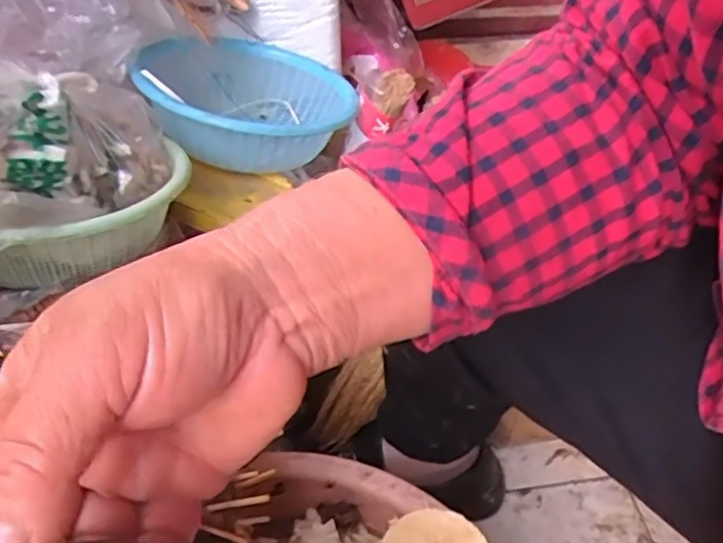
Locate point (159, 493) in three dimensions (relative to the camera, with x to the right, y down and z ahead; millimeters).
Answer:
(-68, 75, 221)

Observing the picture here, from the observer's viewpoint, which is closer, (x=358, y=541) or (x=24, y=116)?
(x=24, y=116)

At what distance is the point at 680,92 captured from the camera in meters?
0.24

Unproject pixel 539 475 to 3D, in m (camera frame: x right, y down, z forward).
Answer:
(0.196, 0.226, 0.723)

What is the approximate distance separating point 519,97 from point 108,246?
0.34 m

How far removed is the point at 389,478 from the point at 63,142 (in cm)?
36.1

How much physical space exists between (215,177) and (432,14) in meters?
0.36

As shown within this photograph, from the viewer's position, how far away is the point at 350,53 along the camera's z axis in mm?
896

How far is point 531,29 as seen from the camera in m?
1.36

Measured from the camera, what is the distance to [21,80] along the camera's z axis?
1.459ft

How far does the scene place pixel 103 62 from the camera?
23.20 inches

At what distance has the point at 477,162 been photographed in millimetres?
245

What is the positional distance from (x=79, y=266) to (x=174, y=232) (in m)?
0.13

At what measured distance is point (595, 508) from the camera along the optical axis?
69.8 cm

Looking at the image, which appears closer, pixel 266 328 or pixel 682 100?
pixel 266 328

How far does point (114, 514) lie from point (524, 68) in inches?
9.02

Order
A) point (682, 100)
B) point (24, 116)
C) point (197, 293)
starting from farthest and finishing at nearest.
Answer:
point (24, 116)
point (682, 100)
point (197, 293)

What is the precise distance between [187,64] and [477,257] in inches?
21.42

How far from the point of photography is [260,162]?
639mm

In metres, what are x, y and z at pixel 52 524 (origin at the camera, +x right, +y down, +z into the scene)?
(-0.074, 0.061, 0.156)

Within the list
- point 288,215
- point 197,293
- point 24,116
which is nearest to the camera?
point 197,293

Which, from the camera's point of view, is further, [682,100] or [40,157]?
[40,157]

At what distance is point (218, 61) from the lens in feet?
2.36
